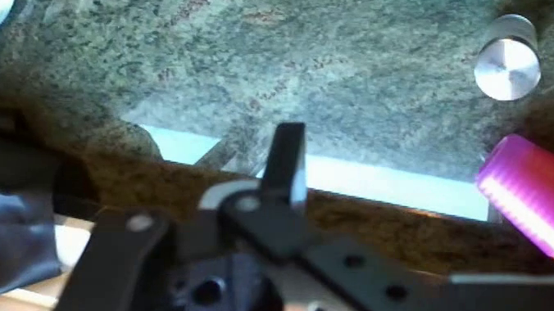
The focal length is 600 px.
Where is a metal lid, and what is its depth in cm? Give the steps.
Location: (509, 64)
Opposite edges: (474, 69), (539, 69)
Size in the image = 539 - 474 = 65 px
Physical size ≈ 4.4 cm
Depth = focal length · physical size / size in the image = 600 · 4.4 / 65 = 40.6 cm
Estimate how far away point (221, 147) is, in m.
0.61
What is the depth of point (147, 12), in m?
0.58
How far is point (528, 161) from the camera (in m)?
0.48
